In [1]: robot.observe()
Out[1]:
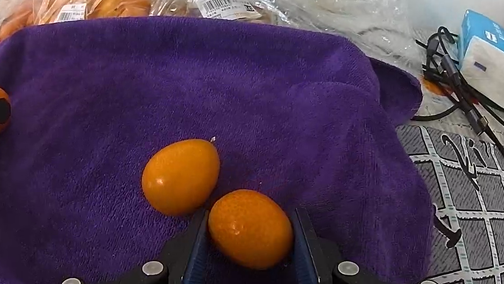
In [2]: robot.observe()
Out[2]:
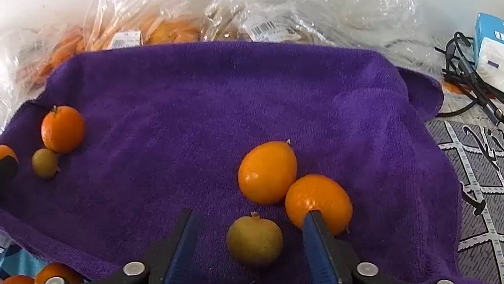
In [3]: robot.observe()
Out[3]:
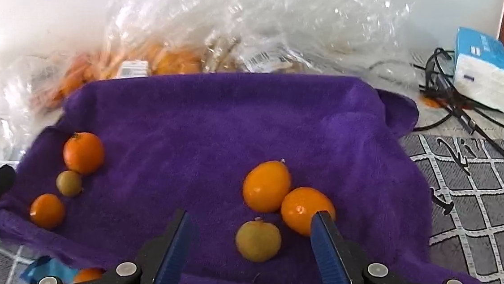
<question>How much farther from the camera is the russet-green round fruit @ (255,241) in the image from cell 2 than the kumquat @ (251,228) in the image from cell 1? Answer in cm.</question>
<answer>2.4</answer>
